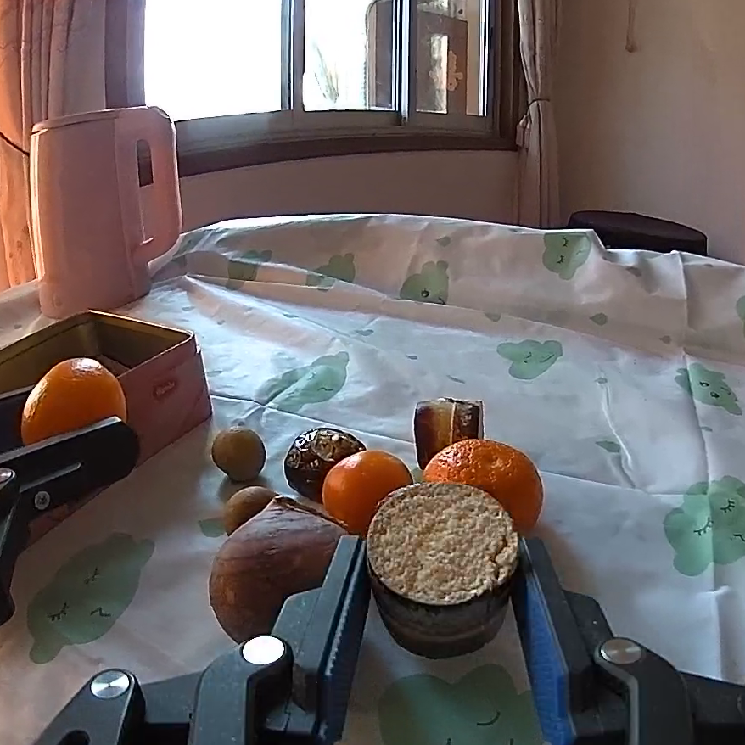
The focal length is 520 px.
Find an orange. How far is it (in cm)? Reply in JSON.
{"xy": [474, 462], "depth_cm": 19.0}
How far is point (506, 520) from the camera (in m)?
0.11
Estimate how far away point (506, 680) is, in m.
0.15
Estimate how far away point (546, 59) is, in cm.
190.5
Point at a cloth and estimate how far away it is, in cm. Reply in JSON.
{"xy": [725, 496], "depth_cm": 21.2}
